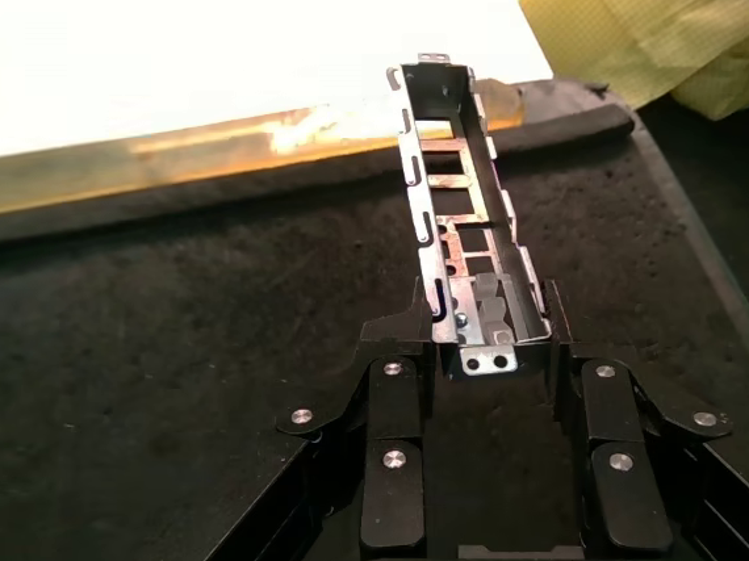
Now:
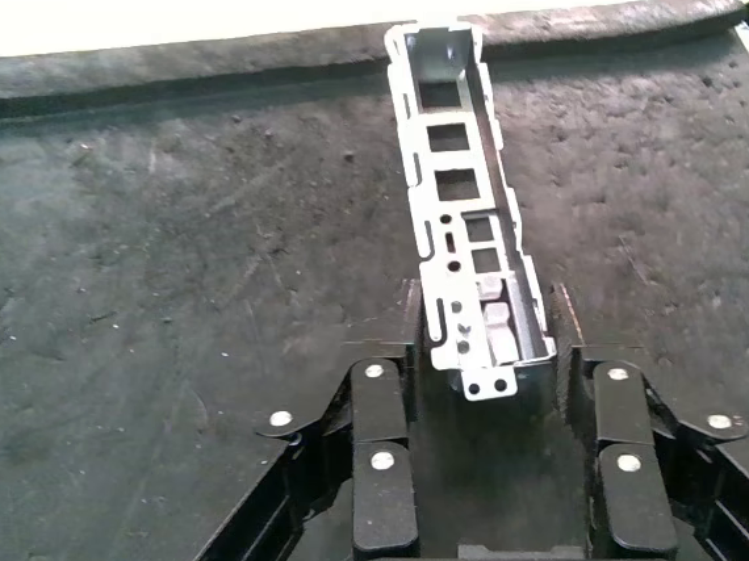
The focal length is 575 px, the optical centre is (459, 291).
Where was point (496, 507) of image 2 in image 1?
[461, 468]
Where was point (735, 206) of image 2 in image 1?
[625, 264]
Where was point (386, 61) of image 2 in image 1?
[381, 176]
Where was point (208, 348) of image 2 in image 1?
[273, 377]
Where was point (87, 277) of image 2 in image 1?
[191, 336]
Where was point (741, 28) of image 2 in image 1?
[637, 131]
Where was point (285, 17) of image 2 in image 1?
[309, 147]
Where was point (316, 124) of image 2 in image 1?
[334, 223]
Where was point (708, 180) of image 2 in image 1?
[607, 246]
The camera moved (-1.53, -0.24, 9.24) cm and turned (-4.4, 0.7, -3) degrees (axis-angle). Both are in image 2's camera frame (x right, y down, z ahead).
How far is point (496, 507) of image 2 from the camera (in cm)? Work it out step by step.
Match in image 1: (461, 468)
Lens distortion: small
With the camera's turn undone = (461, 468) rotated by (4.4, -0.7, 3) degrees = (446, 420)
Disparity in y = 420 - 507 = -87 px
Pixels from centre = 420 - 291 = 129 px
Depth = (focal length * move down - pixels from centre * move ahead) / disparity = (575 * (-0.24) - 129 * 9.24) / (-87) = (-138 - 1191.96) / (-87) = -1329.96 / (-87) = 15.3 cm
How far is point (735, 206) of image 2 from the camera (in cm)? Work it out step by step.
Match in image 1: (625, 264)
Lens distortion: small
With the camera's turn undone = (625, 264) rotated by (4.4, -0.7, 3) degrees = (621, 228)
Disparity in x = 621 - 735 = -114 px
Pixels from centre = 621 - 459 = 162 px
Depth = (focal length * move right - pixels from centre * move ahead) / disparity = (575 * (-1.53) - 162 * 9.24) / (-114) = (-879.75 - 1496.88) / (-114) = -2376.63 / (-114) = 20.8 cm
